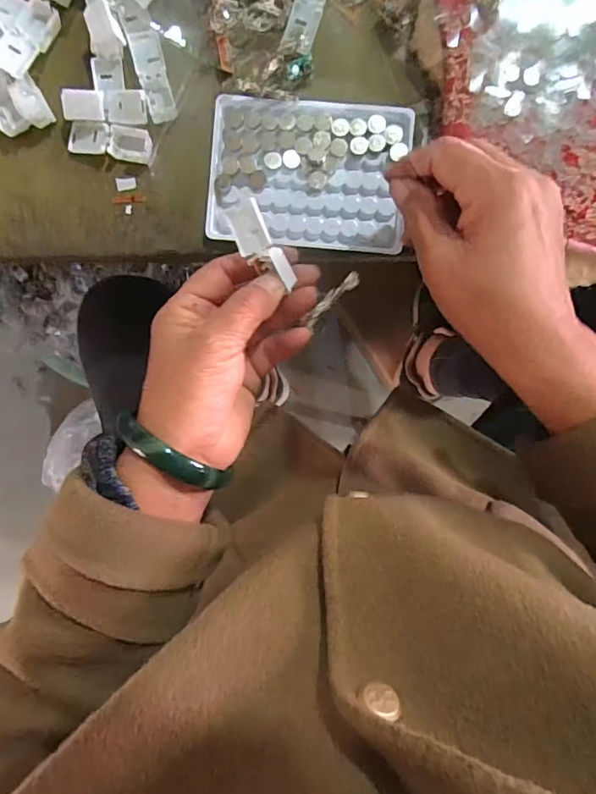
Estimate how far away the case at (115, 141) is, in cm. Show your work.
Opposite edges: (68, 136), (153, 148)
Real size ≈ 5.6 cm
Size in the image = √((153 - 68)² + (148 - 136)²) = 86 px
Focal length ≈ 500 px
Distance = focal length · real size / size in the image = 500 · 5.6 / 86 = 32.6 cm
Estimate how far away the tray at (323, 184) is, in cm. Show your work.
Opposite edges: (213, 131), (413, 147)
Real size ≈ 13.1 cm
Size in the image = √((413 - 213)² + (147 - 131)²) = 201 px
Distance = focal length · real size / size in the image = 500 · 13.1 / 201 = 32.6 cm
